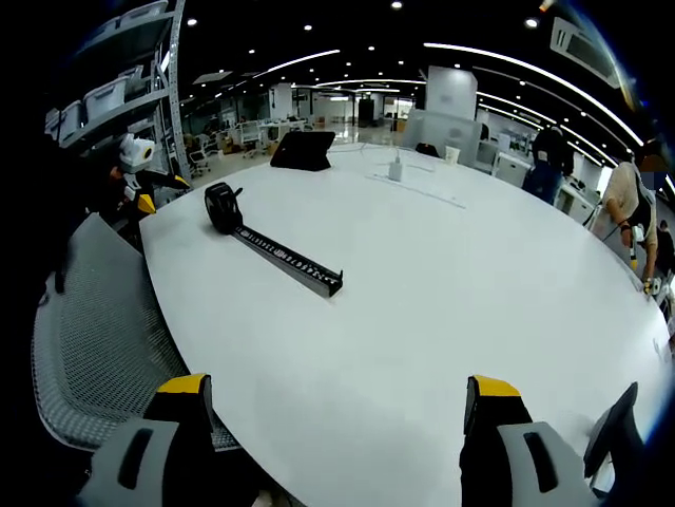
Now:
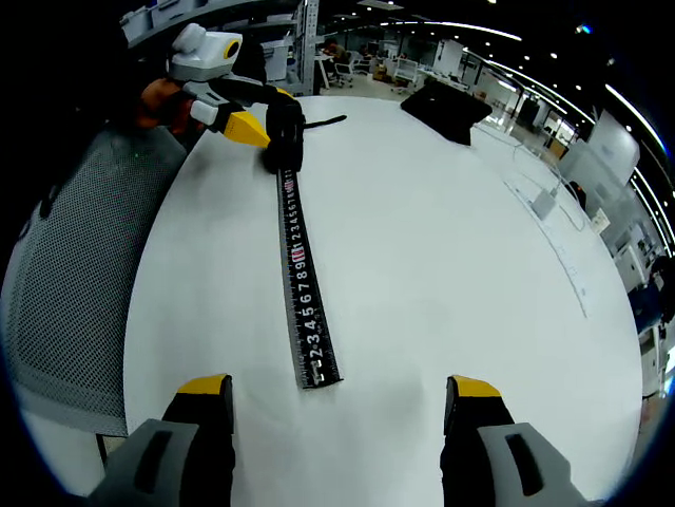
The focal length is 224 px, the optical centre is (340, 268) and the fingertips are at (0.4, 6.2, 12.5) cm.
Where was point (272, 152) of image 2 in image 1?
[222, 221]
